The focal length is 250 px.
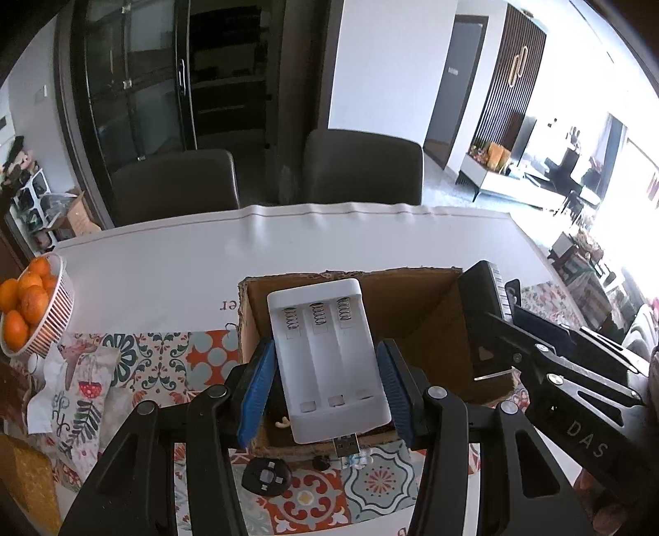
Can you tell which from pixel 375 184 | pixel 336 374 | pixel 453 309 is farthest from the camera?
pixel 375 184

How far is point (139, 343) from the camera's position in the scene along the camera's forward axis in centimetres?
30.8

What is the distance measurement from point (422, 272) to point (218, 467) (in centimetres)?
24.2

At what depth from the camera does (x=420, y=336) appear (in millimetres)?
348

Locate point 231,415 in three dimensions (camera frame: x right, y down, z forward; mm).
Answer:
(-31, 44, 71)

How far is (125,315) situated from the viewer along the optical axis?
13.08 inches

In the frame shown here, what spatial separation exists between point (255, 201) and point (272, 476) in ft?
5.755

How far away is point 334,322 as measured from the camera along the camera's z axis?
0.124 metres

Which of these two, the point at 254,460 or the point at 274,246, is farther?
the point at 274,246

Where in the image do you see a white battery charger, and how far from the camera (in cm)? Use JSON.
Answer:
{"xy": [328, 357], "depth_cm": 11.7}

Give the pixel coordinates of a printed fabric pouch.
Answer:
[78,396]

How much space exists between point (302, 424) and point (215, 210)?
1.832ft

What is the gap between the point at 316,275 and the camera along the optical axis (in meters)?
0.228

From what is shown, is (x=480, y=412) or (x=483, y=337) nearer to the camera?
(x=480, y=412)

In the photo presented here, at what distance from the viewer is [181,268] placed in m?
0.410

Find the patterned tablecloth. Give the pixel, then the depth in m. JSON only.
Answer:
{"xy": [165, 359], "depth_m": 0.302}

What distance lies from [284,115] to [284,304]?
149.1 cm

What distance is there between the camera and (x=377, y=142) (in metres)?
0.653

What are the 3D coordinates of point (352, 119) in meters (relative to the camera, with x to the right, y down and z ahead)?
(0.137, -0.842, 1.134)

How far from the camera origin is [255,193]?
5.908 feet

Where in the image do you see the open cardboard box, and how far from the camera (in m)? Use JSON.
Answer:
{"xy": [428, 318], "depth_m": 0.326}
